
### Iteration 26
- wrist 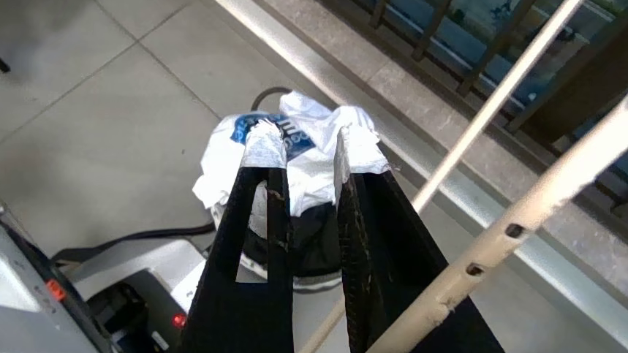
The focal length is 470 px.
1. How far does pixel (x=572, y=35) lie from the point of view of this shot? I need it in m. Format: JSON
{"value_m": 0.82}
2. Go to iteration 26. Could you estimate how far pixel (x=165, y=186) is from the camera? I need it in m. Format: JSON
{"value_m": 1.29}

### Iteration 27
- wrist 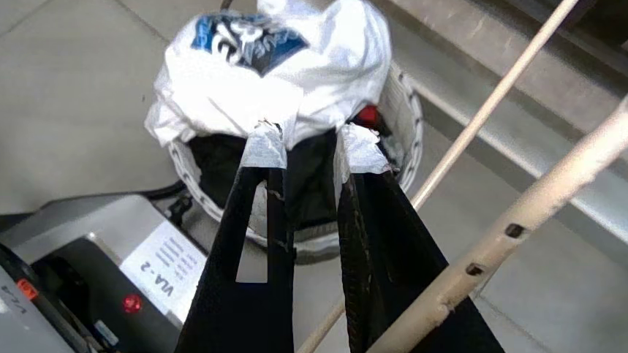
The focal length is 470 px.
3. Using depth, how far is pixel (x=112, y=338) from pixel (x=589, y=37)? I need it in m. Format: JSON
{"value_m": 0.85}
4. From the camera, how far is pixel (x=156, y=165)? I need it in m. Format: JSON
{"value_m": 1.00}

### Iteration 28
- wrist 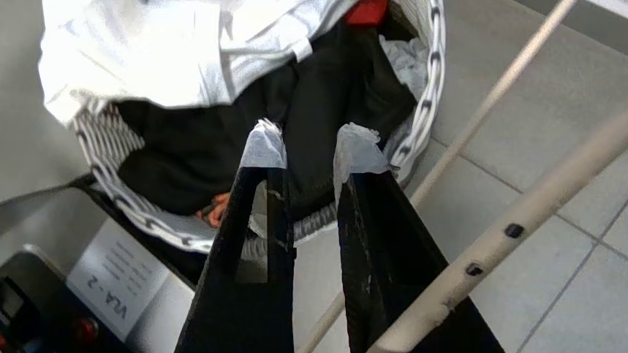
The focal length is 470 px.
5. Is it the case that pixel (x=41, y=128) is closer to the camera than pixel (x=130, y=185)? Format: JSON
{"value": false}
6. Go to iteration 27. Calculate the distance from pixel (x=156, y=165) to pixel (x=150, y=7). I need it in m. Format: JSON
{"value_m": 0.42}
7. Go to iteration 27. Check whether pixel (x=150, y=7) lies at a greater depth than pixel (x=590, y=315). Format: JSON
{"value": true}
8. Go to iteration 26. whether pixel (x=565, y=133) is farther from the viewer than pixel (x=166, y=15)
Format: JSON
{"value": false}
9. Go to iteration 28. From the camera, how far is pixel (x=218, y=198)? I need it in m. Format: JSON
{"value_m": 0.47}
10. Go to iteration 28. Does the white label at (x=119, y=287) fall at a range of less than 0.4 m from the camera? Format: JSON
{"value": false}
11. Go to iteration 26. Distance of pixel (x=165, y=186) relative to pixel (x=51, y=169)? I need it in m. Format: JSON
{"value_m": 0.33}
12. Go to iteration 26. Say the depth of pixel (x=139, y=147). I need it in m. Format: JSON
{"value_m": 1.32}
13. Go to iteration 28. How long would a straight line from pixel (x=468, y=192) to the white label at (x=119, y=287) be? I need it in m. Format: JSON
{"value_m": 0.49}
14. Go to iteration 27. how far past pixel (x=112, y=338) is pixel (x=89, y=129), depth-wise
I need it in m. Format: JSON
{"value_m": 0.36}
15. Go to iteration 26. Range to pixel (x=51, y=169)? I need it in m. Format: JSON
{"value_m": 1.28}
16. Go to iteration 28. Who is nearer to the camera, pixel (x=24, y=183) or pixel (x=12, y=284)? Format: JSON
{"value": "pixel (x=12, y=284)"}
